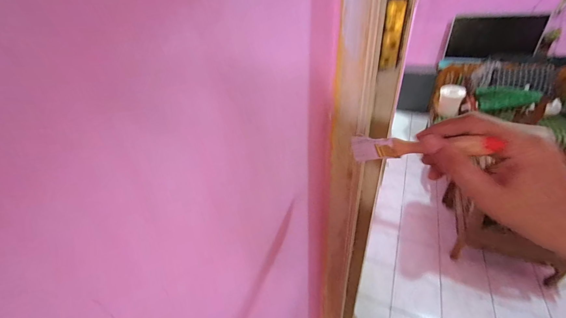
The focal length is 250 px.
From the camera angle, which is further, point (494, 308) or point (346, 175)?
point (494, 308)

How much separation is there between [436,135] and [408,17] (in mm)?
242

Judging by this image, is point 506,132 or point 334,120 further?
point 334,120

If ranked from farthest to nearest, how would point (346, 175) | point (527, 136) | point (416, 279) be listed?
1. point (416, 279)
2. point (346, 175)
3. point (527, 136)

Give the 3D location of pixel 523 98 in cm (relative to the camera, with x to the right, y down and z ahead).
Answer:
(205.8, -52.0, 210.2)

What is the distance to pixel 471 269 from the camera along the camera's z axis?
5.943 ft

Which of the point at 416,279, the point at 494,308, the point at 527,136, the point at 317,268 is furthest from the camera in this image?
the point at 416,279

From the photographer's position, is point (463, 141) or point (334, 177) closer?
point (463, 141)

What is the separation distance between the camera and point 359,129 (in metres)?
0.380

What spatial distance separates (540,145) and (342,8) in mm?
238

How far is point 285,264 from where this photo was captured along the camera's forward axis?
14.03 inches

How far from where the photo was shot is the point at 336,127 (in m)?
0.392

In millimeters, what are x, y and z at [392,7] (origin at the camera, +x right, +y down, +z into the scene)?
(164, -226, 367)

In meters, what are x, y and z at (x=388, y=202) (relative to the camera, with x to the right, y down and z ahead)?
(0.934, 0.384, 2.172)

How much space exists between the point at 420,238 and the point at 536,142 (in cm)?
215.3

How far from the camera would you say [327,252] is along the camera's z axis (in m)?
0.561

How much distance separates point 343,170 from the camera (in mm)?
433

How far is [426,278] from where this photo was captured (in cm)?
189.7

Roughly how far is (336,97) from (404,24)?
155mm

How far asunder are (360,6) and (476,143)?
0.651 ft

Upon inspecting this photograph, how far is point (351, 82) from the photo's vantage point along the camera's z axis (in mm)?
343

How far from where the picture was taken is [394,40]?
0.389 meters

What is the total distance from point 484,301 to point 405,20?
2.078 m
